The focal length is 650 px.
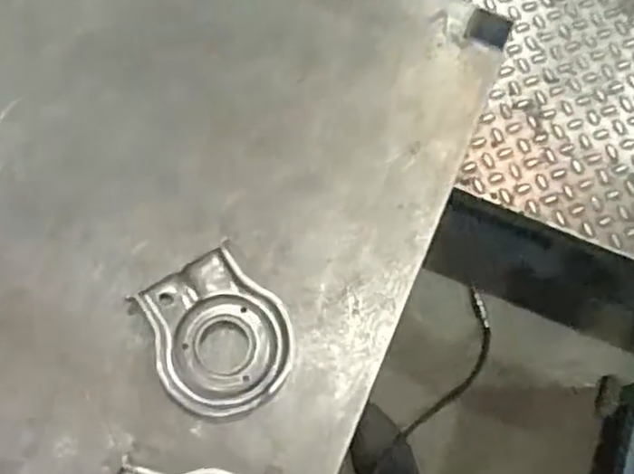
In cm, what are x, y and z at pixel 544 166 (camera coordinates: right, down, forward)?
(37.7, -11.6, 107.9)

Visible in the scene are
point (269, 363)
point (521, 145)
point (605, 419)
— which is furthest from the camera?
point (605, 419)

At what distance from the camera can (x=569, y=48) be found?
3.742ft

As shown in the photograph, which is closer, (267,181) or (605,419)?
(267,181)

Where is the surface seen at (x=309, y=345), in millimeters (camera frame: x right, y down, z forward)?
(-6, 86, 519)

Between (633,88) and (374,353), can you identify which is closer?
(374,353)

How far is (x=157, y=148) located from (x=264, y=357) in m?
0.205

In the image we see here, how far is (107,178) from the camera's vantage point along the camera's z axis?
556 millimetres

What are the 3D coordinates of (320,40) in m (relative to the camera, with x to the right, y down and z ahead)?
(0.003, -0.182, 0.602)

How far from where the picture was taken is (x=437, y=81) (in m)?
0.602

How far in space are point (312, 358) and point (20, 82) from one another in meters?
0.349

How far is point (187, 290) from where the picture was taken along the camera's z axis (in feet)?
1.718

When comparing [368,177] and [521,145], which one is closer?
[368,177]

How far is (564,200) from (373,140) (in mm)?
605

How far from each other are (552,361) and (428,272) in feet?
0.972

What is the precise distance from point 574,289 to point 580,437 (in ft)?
0.943

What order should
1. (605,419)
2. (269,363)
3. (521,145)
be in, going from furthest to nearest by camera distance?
(605,419), (521,145), (269,363)

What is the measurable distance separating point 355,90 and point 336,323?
8.34 inches

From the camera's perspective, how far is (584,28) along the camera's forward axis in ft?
3.768

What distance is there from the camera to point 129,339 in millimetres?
518

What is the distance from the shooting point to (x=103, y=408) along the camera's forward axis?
0.500m

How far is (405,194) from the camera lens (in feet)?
1.846

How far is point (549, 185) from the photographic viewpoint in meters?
1.071
